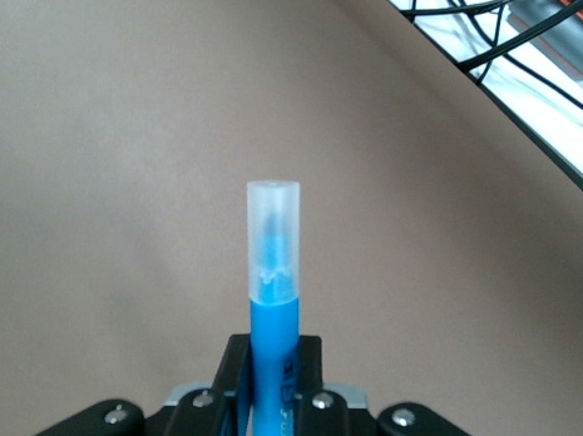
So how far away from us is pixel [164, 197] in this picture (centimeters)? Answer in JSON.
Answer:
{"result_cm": 33.8}
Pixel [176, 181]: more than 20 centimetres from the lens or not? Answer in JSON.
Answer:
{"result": true}
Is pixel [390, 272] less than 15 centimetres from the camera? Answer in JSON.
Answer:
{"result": false}
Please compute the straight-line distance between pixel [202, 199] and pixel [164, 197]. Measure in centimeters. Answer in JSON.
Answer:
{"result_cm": 2.6}
